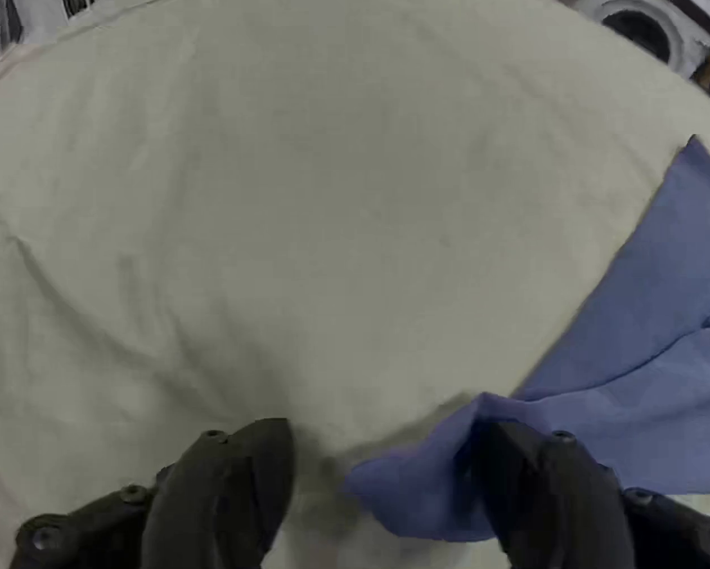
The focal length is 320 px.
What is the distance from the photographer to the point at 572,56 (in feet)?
0.835

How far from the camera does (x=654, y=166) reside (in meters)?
0.195

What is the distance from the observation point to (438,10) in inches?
9.89

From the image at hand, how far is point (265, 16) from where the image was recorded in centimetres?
22.0

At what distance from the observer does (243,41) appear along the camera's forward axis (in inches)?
8.27

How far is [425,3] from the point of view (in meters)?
0.257
